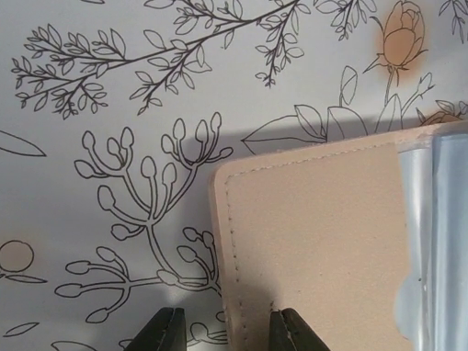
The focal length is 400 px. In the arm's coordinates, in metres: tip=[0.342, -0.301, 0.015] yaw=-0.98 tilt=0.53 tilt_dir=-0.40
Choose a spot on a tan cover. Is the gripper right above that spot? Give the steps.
Tan cover: pixel (307, 201)
Going straight down, the gripper lands at: (222, 323)
Error right in the picture ≈ 0.024 m
Error up in the picture ≈ 0.029 m
Picture right, in the arm's axes = (cos(yaw), sin(yaw)) = (cos(-0.98), sin(-0.98)) = (0.557, -0.830)
Picture up, in the arm's axes = (-sin(yaw), cos(yaw)) = (0.830, 0.557)
Move = error right * picture right + error up * picture up = 0.024 * (0.557, -0.830) + 0.029 * (0.830, 0.557) = (0.037, -0.004) m
New position = tip + move = (0.342, -0.301) + (0.037, -0.004) = (0.379, -0.305) m
Distance to move = sqrt(0.037^2 + (-0.004)^2) = 0.037 m
Lined up (within 0.02 m)? 0.037 >= 0.02, so no
